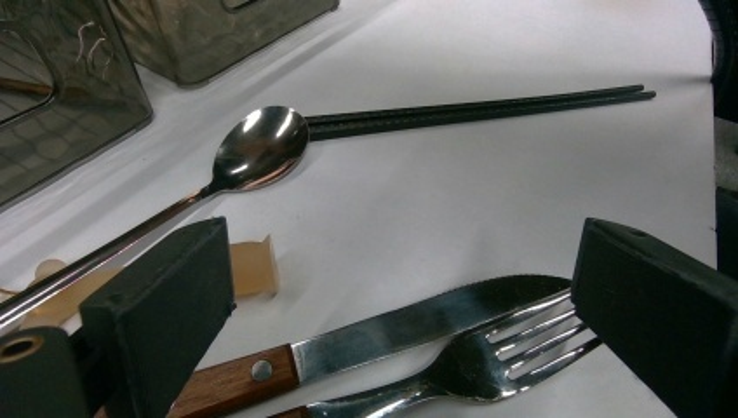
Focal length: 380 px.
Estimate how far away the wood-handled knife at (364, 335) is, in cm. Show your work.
Actual span ≈ 1.3 cm
Edges: (360, 322), (373, 360)
Span in pixels = √((373 - 360)² + (360 - 322)²) = 40 px
Distance = focal length × actual span / span in pixels = 380 × 1.3 / 40 = 12.3 cm
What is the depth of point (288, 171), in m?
0.17
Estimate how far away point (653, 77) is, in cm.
26.2
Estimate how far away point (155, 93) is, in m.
0.20
